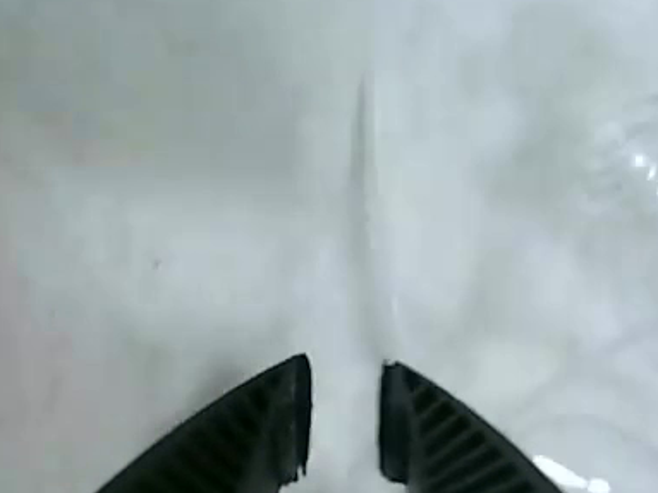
range to the surface at column 404, row 26 = 13.6 centimeters
3D dist the surface at column 617, row 430 to the surface at column 18, row 313 = 13.0 centimeters
point-to-point distance the surface at column 286, row 318–the surface at column 110, row 67 = 5.7 centimeters
distance from camera to the surface at column 110, row 67 = 14.3 centimeters
the surface at column 330, row 349 depth value = 16.0 centimeters
